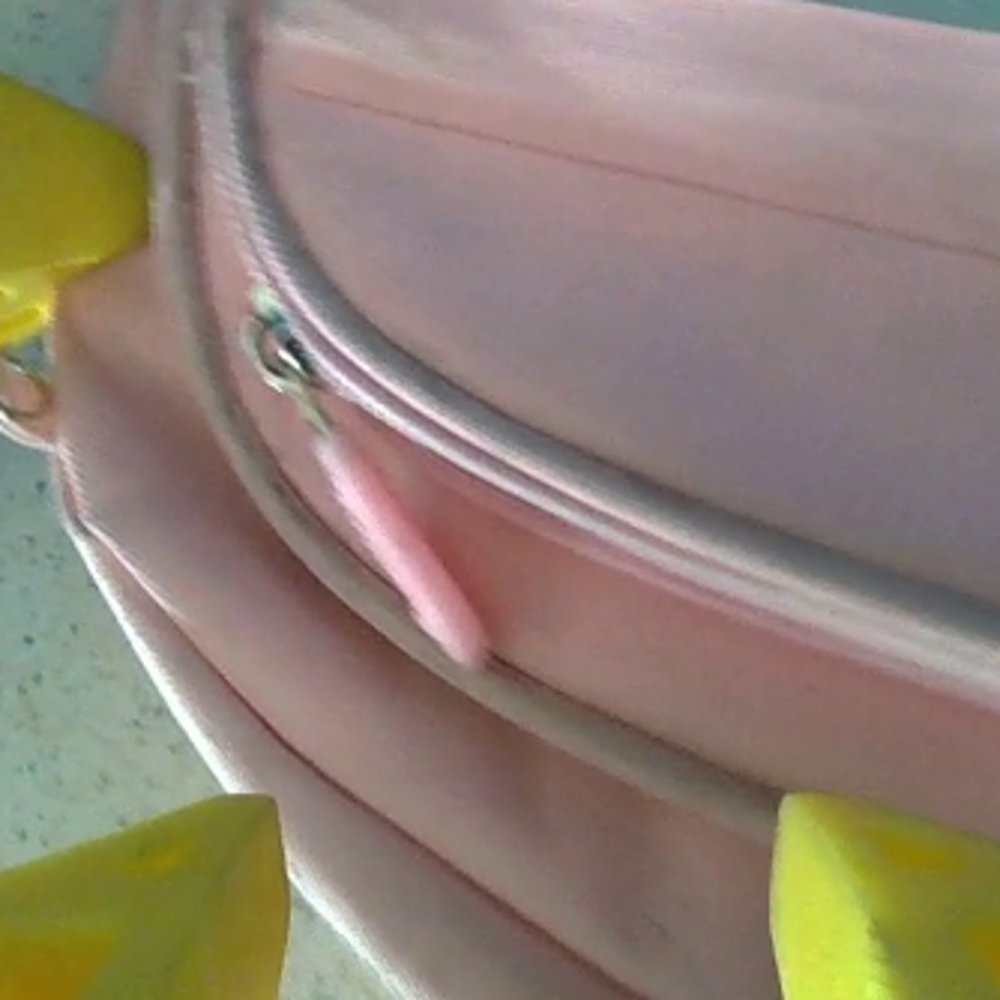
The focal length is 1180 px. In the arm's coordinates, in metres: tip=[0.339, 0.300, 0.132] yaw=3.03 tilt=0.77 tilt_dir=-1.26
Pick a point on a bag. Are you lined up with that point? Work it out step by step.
Bag: pixel (896, 199)
Where the gripper would land if lowered vertically: (665, 808)
Error right in the image ≈ 0.031 m
Error up in the image ≈ 0.060 m
Image right, in the arm's axes = (cos(yaw), sin(yaw)) = (cos(3.03), sin(3.03)) = (-0.994, 0.111)
Image up, in the arm's axes = (-sin(yaw), cos(yaw)) = (-0.111, -0.994)
Move = error right * image right + error up * image up = 0.031 * (-0.994, 0.111) + 0.060 * (-0.111, -0.994) = (-0.037, -0.056) m
Target = tip + move = (0.339, 0.300) + (-0.037, -0.056) = (0.302, 0.244) m
Length of the move = sqrt((-0.037)^2 + (-0.056)^2) = 0.067 m
Lined up (within 0.02 m)? 0.067 >= 0.02, so no
